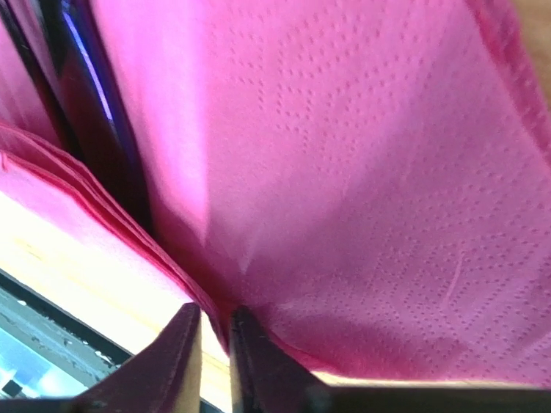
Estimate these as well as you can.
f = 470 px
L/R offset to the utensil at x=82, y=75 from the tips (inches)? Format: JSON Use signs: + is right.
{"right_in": -1.2}
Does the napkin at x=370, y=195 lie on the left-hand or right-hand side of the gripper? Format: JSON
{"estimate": "right"}
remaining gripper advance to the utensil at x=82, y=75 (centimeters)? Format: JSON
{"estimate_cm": 2.0}
